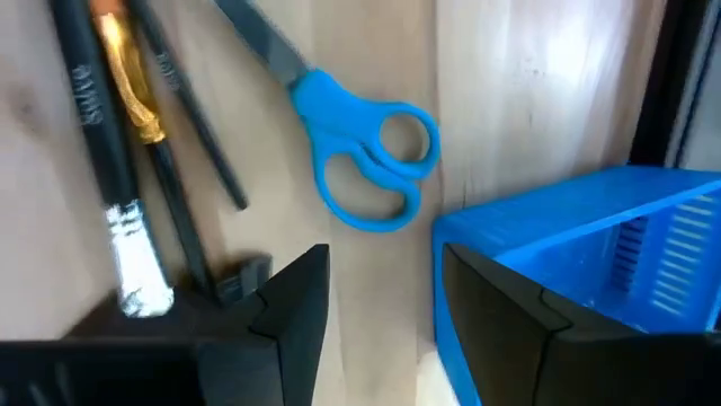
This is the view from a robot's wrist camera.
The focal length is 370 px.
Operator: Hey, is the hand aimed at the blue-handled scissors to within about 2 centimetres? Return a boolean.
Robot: false
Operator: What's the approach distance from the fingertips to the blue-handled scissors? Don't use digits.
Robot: five centimetres
